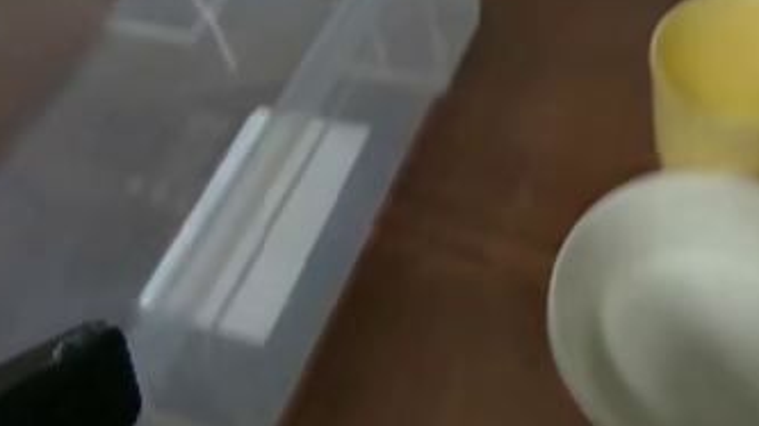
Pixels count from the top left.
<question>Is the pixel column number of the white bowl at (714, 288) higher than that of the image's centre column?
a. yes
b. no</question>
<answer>a.</answer>
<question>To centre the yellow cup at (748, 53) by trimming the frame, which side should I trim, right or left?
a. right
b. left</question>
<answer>b.</answer>
